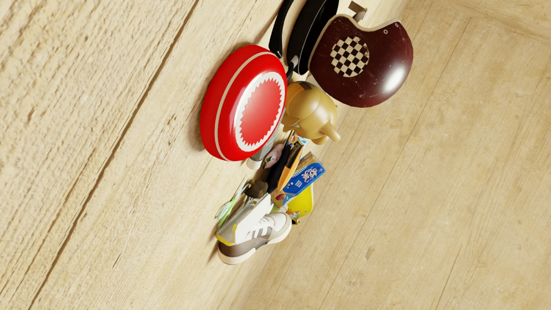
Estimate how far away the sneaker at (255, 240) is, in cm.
125.3
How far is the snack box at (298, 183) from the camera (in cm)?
137.5
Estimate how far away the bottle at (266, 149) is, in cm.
96.0
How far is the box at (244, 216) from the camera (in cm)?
115.0
